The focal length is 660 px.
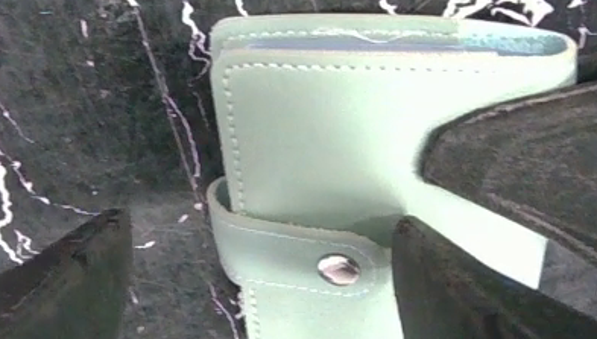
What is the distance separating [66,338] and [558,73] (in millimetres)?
100

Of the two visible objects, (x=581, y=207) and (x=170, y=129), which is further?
(x=170, y=129)

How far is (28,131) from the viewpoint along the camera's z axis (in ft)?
0.509

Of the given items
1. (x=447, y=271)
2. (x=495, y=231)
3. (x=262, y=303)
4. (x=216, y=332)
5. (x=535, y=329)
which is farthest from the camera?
(x=216, y=332)

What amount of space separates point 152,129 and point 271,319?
5.8 cm

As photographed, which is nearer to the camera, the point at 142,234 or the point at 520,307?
the point at 520,307

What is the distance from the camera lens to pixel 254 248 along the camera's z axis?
0.513 feet

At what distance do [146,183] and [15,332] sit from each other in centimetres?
8.8

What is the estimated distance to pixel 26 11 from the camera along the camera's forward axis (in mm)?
142

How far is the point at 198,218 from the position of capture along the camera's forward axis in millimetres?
179

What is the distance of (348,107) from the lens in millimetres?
136

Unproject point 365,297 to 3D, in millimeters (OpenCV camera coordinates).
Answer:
(16, 31, 160)

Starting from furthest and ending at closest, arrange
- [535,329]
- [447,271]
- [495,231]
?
[495,231] → [447,271] → [535,329]

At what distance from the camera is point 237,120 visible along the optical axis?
0.143 meters

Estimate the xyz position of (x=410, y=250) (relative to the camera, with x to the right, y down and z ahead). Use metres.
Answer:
(0.023, 0.016, 0.135)

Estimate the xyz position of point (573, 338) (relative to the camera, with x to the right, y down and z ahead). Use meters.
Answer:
(0.034, 0.021, 0.082)

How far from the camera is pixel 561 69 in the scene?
125 mm

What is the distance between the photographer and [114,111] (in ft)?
0.518

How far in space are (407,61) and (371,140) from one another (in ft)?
0.063

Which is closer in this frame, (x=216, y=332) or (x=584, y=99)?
(x=584, y=99)

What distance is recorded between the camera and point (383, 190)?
5.72 inches

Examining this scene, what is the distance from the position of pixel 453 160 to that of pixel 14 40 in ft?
0.326

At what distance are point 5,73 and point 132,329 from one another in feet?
0.277
